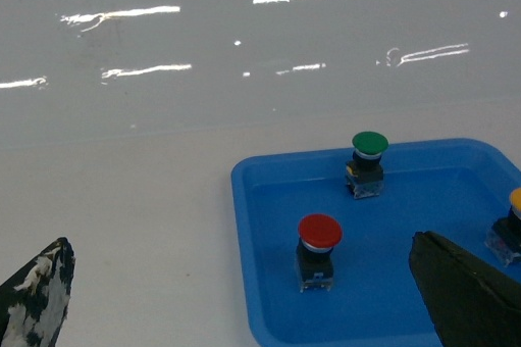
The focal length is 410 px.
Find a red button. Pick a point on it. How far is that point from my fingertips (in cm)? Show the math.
Where the fingertips would meet: at (244, 250), depth ~ 10.0 cm
Red button: at (318, 230), depth ~ 36.2 cm
Ahead = object depth - fingertip depth = 36.2 - 10.0 = 26.2 cm
Right of the fingertips ~ 8.8 cm
Down from the fingertips ~ 4.2 cm
Straight-line distance = sqrt(ahead**2 + right**2 + down**2) = sqrt(26.2**2 + 8.8**2 + 4.2**2) = 28.0 cm
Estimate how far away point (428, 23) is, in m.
0.626
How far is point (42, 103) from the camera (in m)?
0.655
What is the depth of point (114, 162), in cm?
60.7
